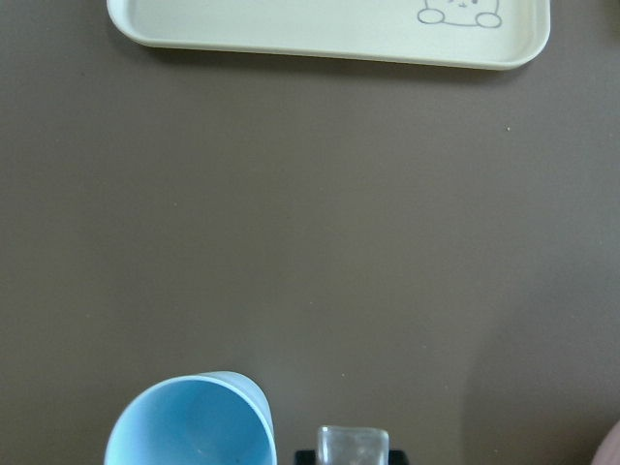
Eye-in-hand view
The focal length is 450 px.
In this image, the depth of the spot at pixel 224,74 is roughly 31.3 cm.
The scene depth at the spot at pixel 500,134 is 30.8 cm.
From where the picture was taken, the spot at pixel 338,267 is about 29.3 cm away.
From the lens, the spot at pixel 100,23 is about 31.8 cm away.
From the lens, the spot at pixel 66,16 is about 31.8 cm away.
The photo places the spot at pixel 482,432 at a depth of 27.8 cm.
